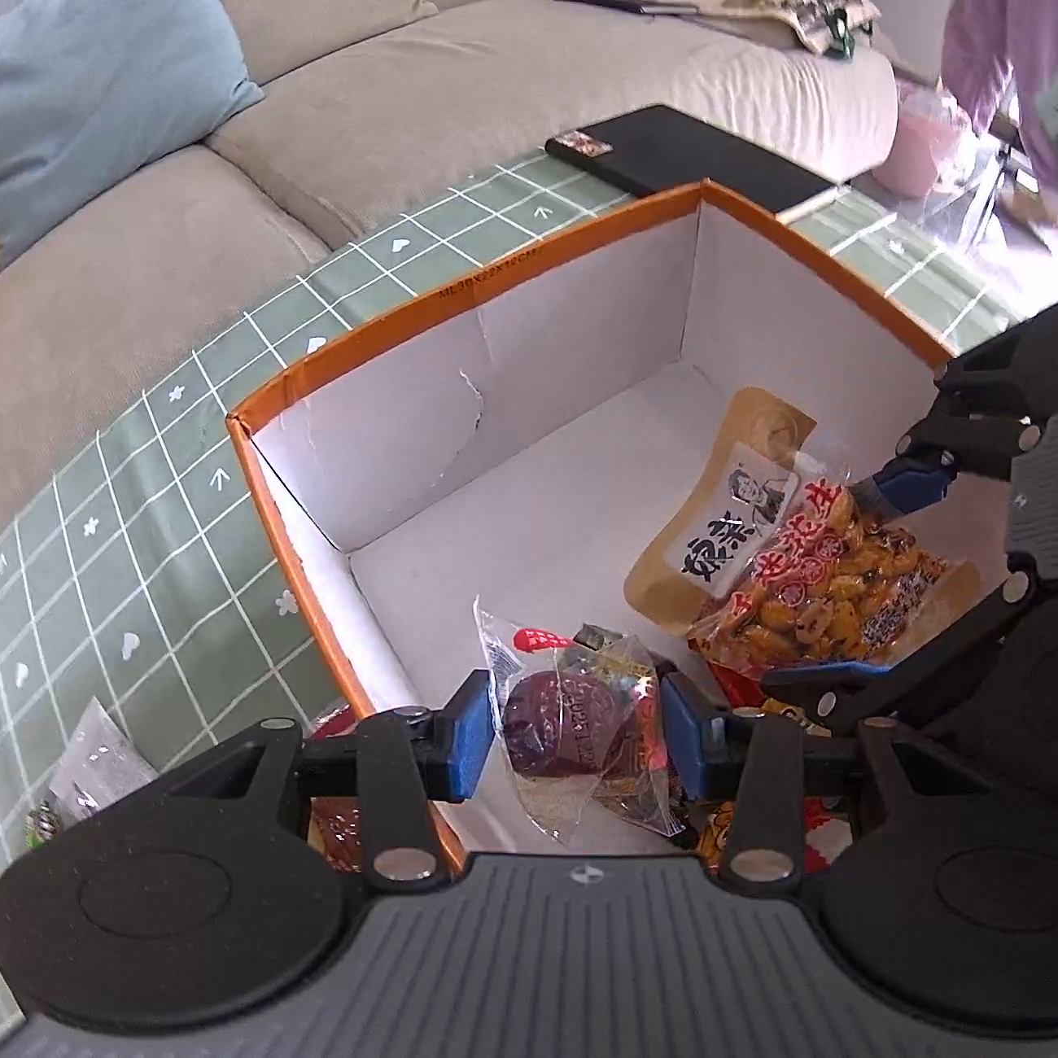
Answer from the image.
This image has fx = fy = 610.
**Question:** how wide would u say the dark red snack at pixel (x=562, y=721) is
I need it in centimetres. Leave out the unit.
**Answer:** 2.7

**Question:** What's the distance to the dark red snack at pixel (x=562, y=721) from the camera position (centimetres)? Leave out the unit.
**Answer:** 13.8

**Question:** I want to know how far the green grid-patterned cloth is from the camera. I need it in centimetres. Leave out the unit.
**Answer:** 26.9

